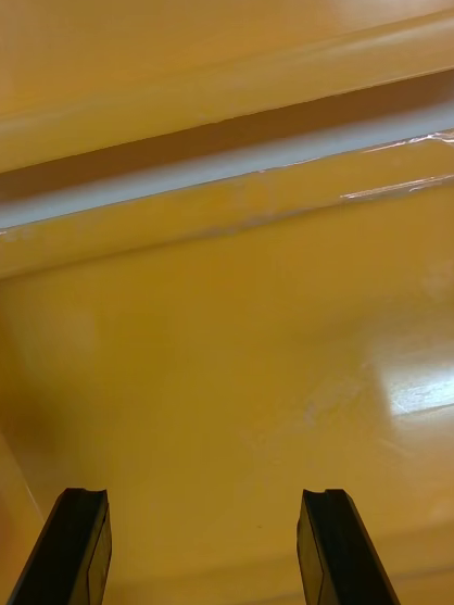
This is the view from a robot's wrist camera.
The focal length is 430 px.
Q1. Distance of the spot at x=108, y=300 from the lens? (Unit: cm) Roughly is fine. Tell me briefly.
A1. Maybe 21 centimetres.

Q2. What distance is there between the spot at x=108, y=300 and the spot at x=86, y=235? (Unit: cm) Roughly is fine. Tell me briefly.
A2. Close to 8 centimetres.

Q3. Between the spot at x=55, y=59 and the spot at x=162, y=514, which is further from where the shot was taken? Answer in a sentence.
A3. It's the spot at x=162, y=514.

